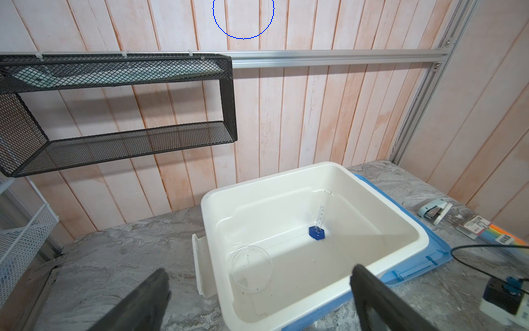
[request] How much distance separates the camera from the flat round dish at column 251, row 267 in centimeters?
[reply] 41.7cm.
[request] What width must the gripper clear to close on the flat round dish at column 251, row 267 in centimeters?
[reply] 9.2cm.
